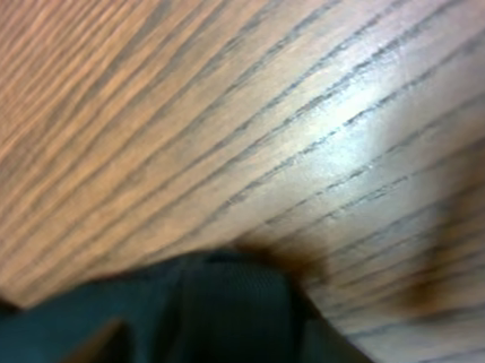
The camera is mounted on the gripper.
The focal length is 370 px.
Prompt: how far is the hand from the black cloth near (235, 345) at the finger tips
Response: 0.2 inches

